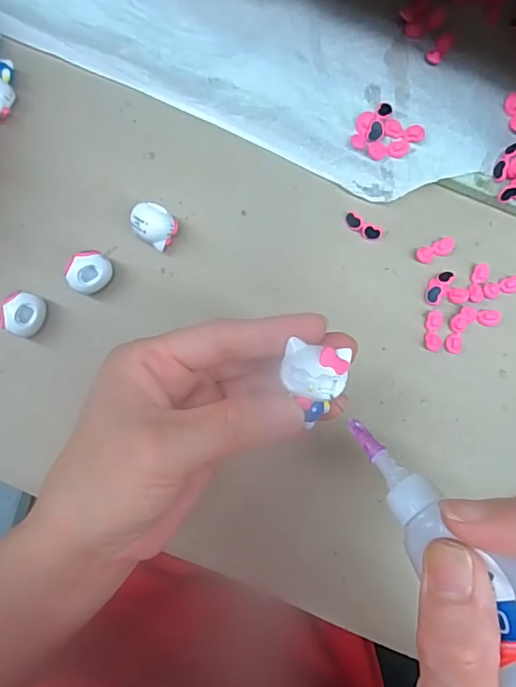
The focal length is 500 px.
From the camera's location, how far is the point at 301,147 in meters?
0.32

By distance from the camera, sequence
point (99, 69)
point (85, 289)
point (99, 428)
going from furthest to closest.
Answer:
point (99, 69), point (85, 289), point (99, 428)

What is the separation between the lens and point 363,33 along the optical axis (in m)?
0.31

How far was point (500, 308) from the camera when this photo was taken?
30.7 centimetres

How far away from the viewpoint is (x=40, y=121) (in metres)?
0.32

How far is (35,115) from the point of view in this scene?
1.063 ft

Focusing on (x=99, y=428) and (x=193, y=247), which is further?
(x=193, y=247)

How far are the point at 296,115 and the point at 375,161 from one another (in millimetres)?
55

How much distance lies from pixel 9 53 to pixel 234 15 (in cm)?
14.1

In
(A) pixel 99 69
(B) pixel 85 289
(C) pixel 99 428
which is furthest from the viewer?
(A) pixel 99 69

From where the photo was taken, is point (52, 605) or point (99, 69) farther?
point (99, 69)

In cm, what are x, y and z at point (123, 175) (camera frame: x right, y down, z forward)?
(-8.2, -10.2, 31.8)

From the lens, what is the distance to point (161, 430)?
0.18m

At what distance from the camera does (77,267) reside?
11.48 inches

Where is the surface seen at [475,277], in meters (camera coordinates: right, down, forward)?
(0.134, -0.040, 0.309)

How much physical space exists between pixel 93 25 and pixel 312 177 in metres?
0.16

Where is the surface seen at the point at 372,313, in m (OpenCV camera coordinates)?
(0.070, -0.018, 0.308)

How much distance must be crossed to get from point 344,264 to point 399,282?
0.116 feet

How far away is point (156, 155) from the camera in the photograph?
1.053 feet

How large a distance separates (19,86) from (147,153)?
3.51 inches

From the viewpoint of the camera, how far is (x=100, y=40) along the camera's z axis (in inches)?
12.49

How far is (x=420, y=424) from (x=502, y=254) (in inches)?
4.70

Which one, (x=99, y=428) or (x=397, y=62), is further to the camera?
(x=397, y=62)
